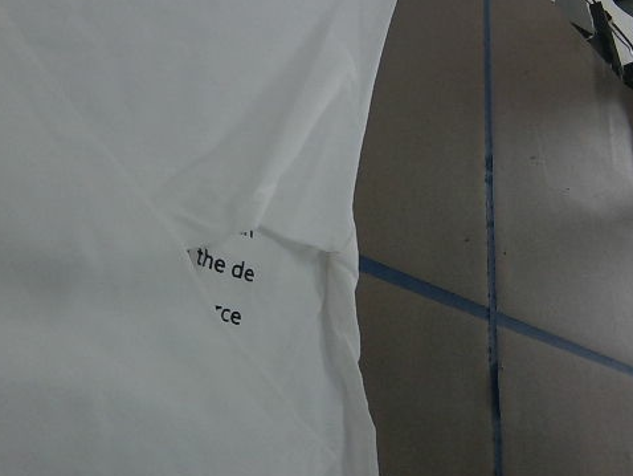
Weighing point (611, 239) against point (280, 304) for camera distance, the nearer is point (280, 304).
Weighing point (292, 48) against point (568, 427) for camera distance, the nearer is point (292, 48).
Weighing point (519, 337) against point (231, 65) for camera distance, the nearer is point (231, 65).
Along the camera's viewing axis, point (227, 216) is 28.4 cm out.
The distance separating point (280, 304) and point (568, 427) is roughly 33.9 cm.
